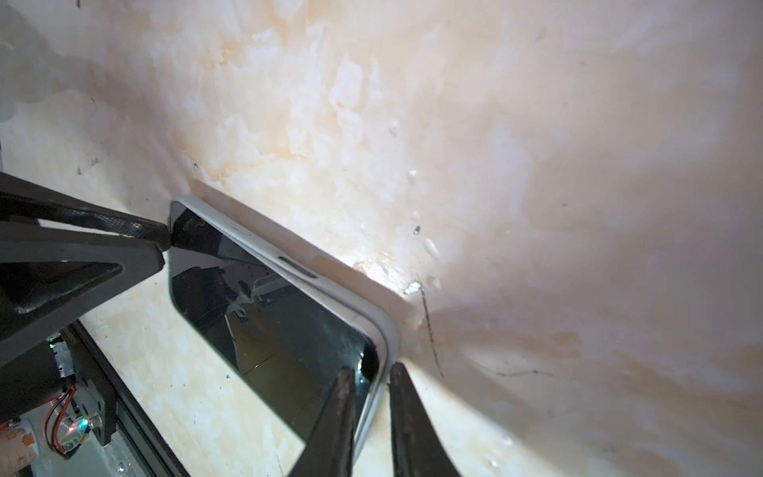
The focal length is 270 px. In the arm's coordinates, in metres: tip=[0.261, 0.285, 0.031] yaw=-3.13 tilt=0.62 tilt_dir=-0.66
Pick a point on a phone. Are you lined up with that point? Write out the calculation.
Phone: pixel (287, 325)
Going straight down, the gripper lands at: (374, 370)
Gap right in the picture: about -0.045 m
Gap up in the picture: about 0.007 m
Picture right, in the arm's axes = (cos(yaw), sin(yaw)) = (cos(-3.13), sin(-3.13)) = (-1.000, -0.012)
Picture up, in the arm's axes = (-sin(yaw), cos(yaw)) = (0.012, -1.000)
Move = gap right * picture right + gap up * picture up = -0.045 * (-1.000, -0.012) + 0.007 * (0.012, -1.000) = (0.045, -0.006) m
Goal = tip + move = (0.261, 0.285) + (0.045, -0.006) = (0.306, 0.279) m
Length of the move = sqrt(0.045^2 + (-0.006)^2) = 0.045 m
Lined up (within 0.02 m)? 0.045 >= 0.02, so no
